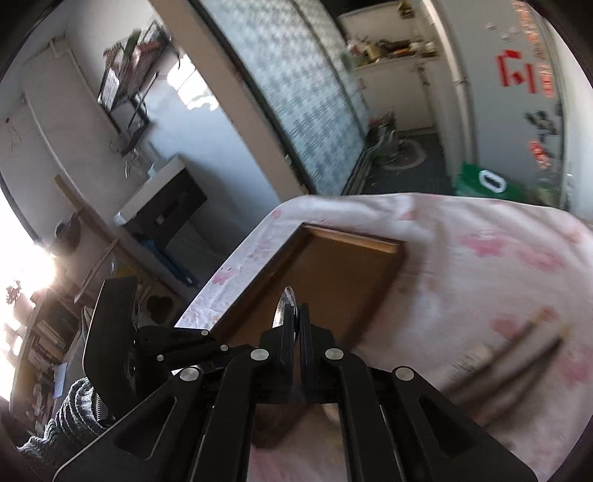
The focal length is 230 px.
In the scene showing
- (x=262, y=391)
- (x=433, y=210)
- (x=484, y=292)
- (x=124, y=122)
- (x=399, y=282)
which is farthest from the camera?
(x=124, y=122)

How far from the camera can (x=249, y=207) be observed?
2.964ft

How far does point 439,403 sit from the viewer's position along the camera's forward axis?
5.0 cm

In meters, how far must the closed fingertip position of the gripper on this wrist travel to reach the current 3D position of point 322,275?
0.176

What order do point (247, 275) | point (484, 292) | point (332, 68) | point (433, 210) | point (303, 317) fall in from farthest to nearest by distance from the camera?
point (332, 68) > point (247, 275) > point (433, 210) > point (484, 292) > point (303, 317)

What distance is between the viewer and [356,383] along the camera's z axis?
0.064 meters

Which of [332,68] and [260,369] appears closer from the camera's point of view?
[260,369]

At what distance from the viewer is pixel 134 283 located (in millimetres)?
134

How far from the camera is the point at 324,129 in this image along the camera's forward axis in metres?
1.098

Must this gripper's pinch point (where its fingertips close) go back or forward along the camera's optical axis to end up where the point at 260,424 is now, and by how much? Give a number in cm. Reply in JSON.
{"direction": "forward", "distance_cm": 5.8}

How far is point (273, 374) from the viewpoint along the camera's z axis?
7.6 cm

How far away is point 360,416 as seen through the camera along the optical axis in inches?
1.97

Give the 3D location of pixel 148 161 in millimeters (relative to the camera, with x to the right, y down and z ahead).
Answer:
(-731, -438, 898)

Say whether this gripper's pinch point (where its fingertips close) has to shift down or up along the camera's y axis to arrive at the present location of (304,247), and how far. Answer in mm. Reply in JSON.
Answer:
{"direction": "up", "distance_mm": 41}

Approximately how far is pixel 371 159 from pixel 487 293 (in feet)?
5.147

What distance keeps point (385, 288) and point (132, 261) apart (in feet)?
4.131

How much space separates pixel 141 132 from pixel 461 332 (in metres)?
1.217

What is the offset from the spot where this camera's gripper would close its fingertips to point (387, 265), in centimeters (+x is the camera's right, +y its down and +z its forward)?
(10.0, -1.9, 11.0)

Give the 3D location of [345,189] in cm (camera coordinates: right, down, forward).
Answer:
(29.1, -35.5, 128.7)

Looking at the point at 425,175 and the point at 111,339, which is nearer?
the point at 111,339

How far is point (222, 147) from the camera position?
0.693 m

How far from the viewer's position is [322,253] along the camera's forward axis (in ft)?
1.080

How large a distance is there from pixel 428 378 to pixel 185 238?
49.81 inches

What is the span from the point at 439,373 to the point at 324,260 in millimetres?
211

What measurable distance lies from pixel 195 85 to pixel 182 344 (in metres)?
0.706

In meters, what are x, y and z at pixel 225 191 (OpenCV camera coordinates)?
(-0.289, -0.240, 0.889)

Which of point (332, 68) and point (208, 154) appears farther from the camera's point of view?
point (332, 68)
